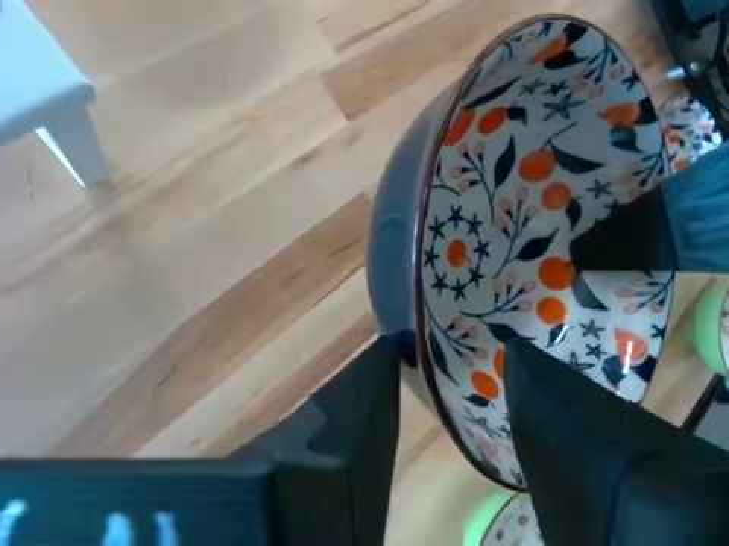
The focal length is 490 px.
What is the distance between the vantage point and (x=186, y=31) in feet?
1.029

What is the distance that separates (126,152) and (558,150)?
0.806 feet

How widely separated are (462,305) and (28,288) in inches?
9.54

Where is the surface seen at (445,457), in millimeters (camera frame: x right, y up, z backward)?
(65, -146, -382)

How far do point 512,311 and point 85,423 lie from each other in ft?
0.818

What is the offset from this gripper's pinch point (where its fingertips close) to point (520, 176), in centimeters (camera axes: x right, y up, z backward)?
(3.3, 5.4, -6.1)

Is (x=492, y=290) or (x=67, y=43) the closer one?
(x=492, y=290)

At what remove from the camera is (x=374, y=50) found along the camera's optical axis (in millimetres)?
363

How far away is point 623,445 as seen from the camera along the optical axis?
5.9cm

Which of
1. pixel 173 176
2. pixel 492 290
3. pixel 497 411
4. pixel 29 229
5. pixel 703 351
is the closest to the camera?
pixel 497 411

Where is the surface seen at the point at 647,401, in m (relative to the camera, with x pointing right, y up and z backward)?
(0.293, -0.133, -0.478)

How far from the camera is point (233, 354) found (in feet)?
1.054

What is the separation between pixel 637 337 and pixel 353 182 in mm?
232

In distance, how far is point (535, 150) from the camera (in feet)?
0.545

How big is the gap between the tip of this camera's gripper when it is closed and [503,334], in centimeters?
6.7

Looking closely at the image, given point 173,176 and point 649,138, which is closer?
point 649,138

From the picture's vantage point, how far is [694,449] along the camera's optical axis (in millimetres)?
57

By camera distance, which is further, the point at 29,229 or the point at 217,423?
the point at 217,423

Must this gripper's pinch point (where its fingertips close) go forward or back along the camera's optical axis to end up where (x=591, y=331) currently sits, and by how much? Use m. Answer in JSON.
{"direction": "forward", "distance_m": 0.065}

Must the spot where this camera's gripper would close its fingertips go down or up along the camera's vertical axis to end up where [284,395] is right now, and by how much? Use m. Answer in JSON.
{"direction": "down", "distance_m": 0.061}

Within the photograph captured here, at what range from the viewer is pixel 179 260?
0.310 metres

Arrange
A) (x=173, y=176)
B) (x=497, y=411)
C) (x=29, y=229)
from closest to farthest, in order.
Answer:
(x=497, y=411)
(x=29, y=229)
(x=173, y=176)

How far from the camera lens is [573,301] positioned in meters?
0.176

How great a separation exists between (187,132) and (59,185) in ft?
0.245

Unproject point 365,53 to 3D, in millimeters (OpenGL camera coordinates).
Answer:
(1, 159, -360)

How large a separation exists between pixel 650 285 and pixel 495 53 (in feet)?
0.339

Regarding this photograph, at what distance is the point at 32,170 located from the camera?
0.283m
